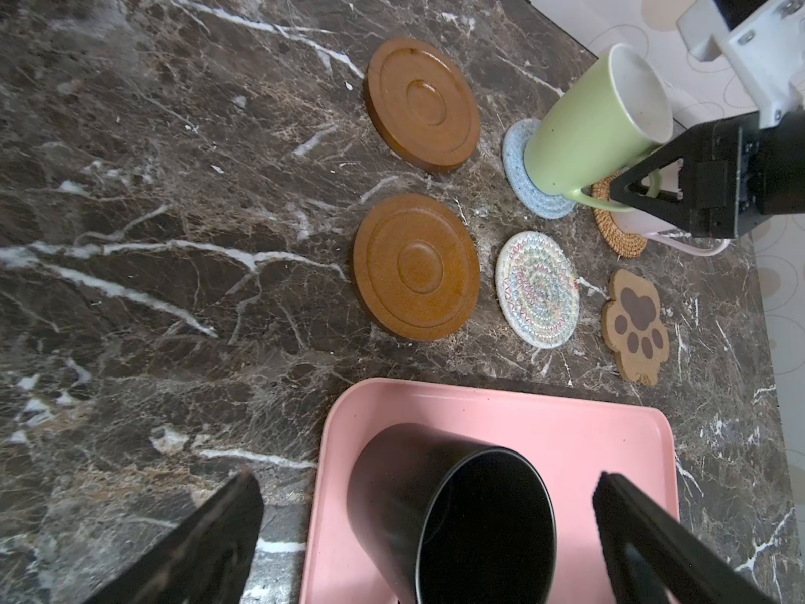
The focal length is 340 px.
Someone behind the camera has a finger on the black mug. Should I tell them to slide it left or right to reach the pale green cup?
right
If the black mug were put where the woven round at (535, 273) is and the woven round where the black mug is, would the woven round be moving toward the camera?
yes
Camera's-eye view: which sideways move, left or right, would carry the gripper clear of the woven round?
left
Zoomed in at the top of this image and scrolling down, which of the woven round or the pale green cup comes into view first?
the pale green cup
Suppose the pale green cup and the black mug switched positions. On which side of the pale green cup would the black mug then be, left or right?
right
When painting this scene from back to front, would the black mug be painted after the woven round?
yes
